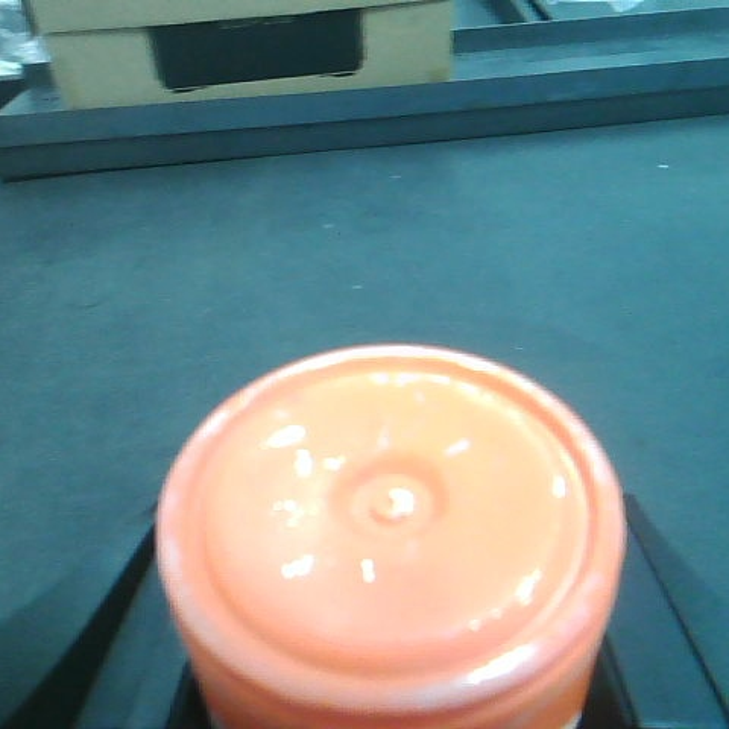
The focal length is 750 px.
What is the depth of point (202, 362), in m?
0.64
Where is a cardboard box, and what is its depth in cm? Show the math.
Position in the image: (143, 52)
Edge pixels: (52, 53), (450, 53)
Size in the image = 450 - 52 = 398 px
Physical size ≈ 45.6 cm
Distance from the camera = focal length × physical size / size in the image = 750 × 45.6 / 398 = 85.9 cm
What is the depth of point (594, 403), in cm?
58.7
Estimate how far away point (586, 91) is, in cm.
93.9
